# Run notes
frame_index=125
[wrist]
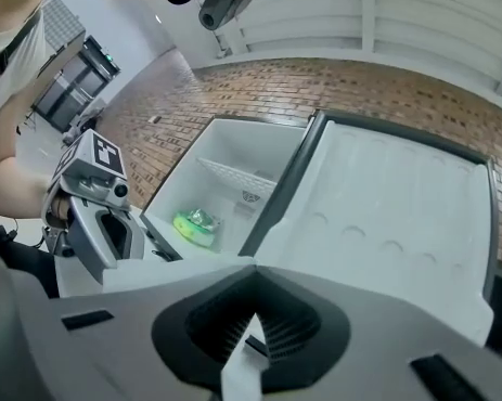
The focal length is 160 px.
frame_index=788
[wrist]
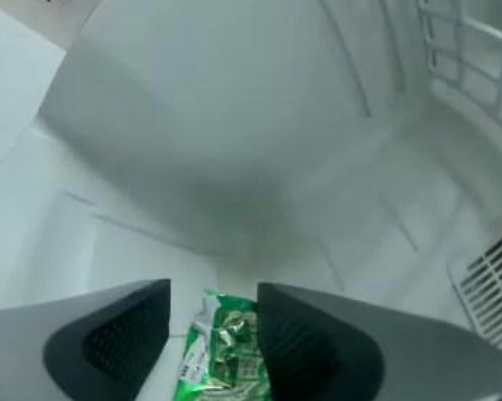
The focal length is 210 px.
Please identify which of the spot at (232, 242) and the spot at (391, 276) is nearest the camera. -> The spot at (391, 276)
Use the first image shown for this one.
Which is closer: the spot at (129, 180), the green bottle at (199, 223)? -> The green bottle at (199, 223)
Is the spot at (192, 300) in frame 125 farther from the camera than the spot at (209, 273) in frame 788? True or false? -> False
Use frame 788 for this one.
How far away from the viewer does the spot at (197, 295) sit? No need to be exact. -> 14 centimetres
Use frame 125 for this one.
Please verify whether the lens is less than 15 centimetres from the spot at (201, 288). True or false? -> True
